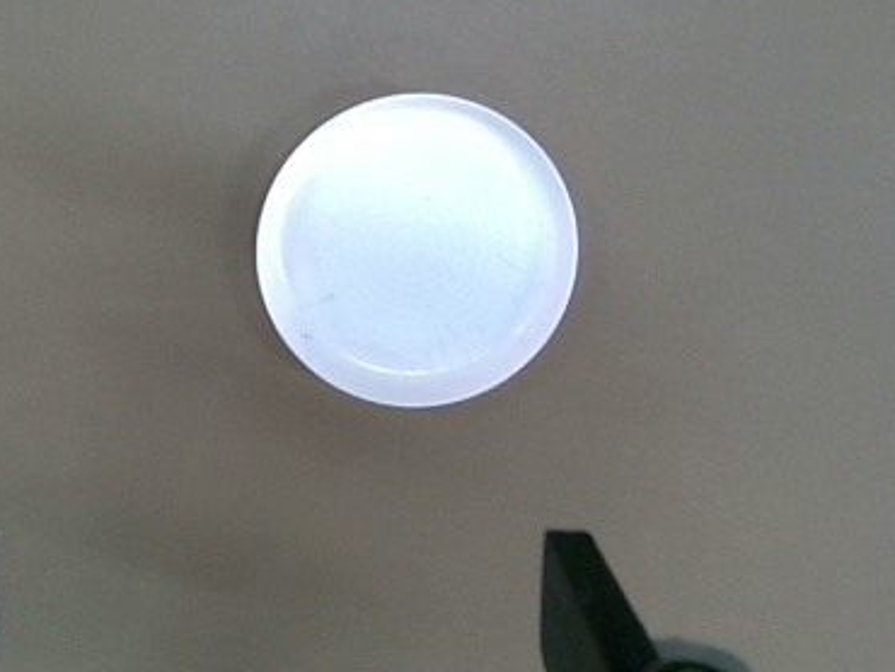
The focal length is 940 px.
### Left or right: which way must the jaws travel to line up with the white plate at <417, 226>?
I'm going with right.

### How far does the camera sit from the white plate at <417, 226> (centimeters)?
I'd estimate 55.3 cm.

